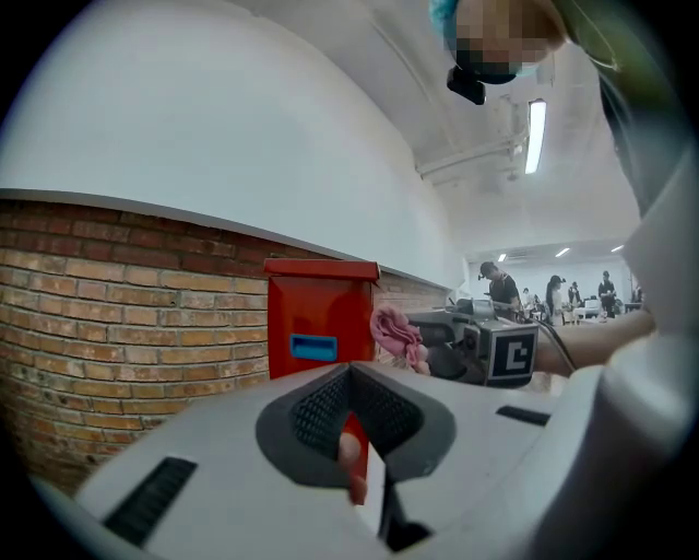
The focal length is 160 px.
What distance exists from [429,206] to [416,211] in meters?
0.621

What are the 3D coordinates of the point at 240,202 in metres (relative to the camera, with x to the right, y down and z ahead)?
(-0.312, -0.228, 0.408)

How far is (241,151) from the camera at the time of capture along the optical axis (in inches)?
15.43

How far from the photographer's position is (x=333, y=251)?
2.256 feet

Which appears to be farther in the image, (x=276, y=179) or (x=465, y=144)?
(x=465, y=144)

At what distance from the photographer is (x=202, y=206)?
332mm

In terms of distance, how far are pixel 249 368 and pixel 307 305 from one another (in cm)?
48.6

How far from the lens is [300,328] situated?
25.0 cm

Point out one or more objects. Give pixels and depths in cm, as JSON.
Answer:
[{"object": "cloth", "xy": [395, 334], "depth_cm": 20.9}]

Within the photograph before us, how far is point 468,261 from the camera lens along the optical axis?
3185 mm

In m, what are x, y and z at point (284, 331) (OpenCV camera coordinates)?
(-0.103, 0.084, 0.256)

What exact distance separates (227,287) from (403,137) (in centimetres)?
231.7

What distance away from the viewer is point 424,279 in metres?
1.463

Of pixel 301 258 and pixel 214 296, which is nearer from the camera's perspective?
pixel 214 296

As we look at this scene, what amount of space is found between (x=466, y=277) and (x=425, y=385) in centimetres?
415.1

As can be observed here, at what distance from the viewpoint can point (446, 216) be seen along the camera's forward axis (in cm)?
273.5

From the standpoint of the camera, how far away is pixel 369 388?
0.087m

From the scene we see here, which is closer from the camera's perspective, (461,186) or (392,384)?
(392,384)
